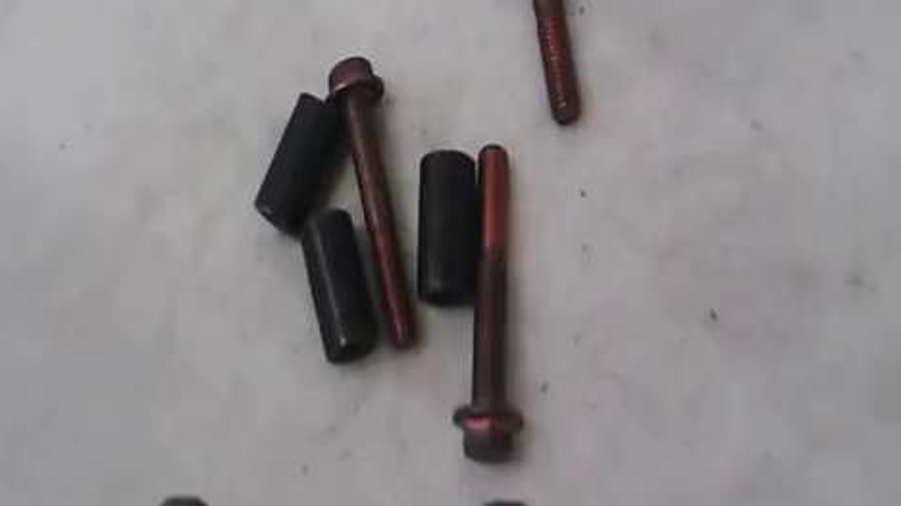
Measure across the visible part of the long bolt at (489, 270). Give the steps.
Actual size ≈ 8.4 cm
Edges: (489, 145), (489, 460)
Size in the image = 460 - 145 = 315 px
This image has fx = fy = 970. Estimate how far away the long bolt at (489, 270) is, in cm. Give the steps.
Distance = focal length * actual size / size in the image = 970 * 8.4 / 315 = 25.9 cm
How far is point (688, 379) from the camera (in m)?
0.243
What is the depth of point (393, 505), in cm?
25.5
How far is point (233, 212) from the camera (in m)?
0.289
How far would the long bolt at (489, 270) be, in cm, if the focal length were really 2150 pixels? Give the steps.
Distance = focal length * actual size / size in the image = 2150 * 8.4 / 315 = 57.3 cm
